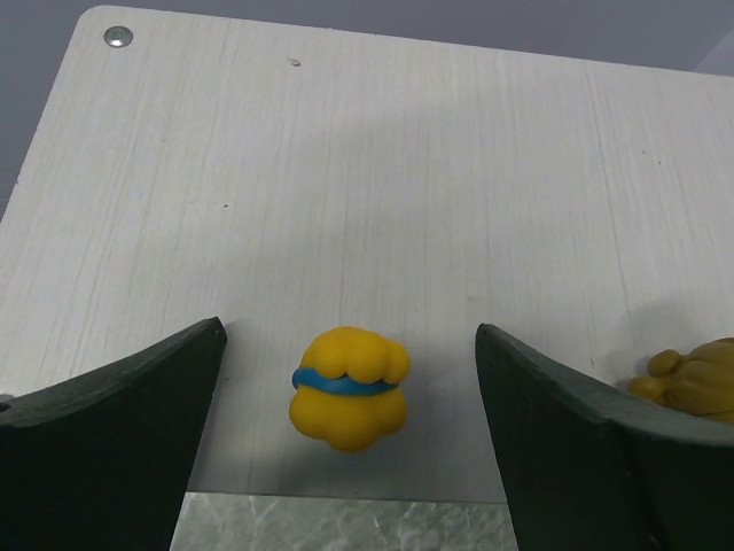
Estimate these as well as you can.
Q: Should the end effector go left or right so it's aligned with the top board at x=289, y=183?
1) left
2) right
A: 1
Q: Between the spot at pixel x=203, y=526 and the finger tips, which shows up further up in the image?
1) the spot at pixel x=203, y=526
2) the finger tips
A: 2
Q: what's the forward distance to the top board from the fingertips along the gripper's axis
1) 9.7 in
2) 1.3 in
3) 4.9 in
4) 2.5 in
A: 4
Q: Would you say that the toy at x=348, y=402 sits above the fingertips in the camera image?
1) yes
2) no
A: 2
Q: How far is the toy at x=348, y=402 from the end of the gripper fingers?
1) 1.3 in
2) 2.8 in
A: 1
